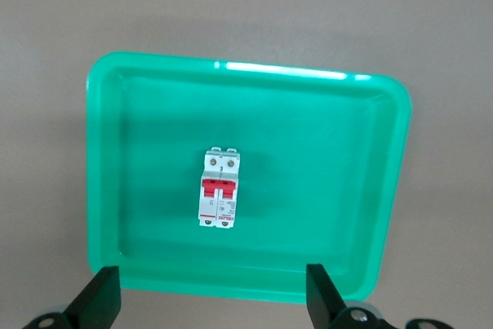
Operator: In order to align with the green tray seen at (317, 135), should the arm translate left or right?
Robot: The green tray seen at (317, 135)? right.
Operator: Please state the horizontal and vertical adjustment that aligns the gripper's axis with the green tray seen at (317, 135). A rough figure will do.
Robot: It's 0.11m right and 0.06m up in the gripper's frame.
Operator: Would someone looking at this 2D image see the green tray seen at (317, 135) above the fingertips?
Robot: Yes.
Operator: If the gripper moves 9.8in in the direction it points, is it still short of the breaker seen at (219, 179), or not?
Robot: No.
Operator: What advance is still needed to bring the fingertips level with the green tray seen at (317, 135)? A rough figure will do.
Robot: Roughly 0.19m.
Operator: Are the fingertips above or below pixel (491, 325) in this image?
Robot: The fingertips appear above pixel (491, 325) in the image.
